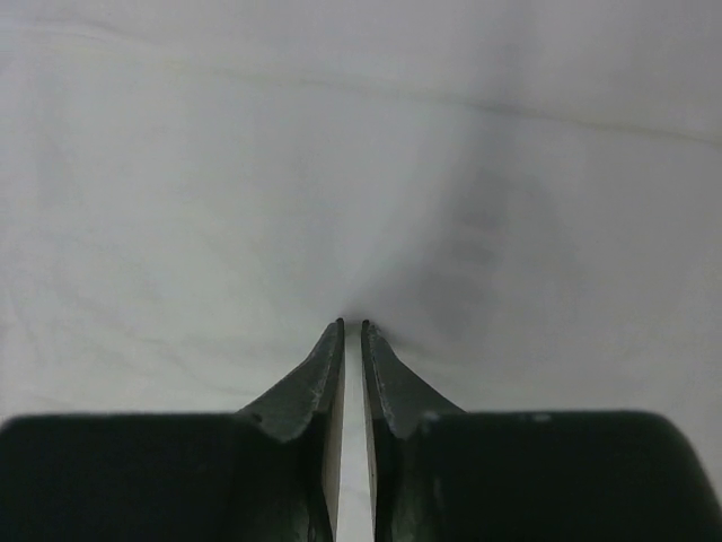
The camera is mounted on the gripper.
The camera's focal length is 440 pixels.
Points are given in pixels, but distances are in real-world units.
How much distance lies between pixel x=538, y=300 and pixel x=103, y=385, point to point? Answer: approximately 0.177 meters
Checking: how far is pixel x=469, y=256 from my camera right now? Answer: approximately 0.139 meters
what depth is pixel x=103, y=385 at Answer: approximately 0.187 meters
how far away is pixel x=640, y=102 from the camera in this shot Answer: approximately 0.118 meters
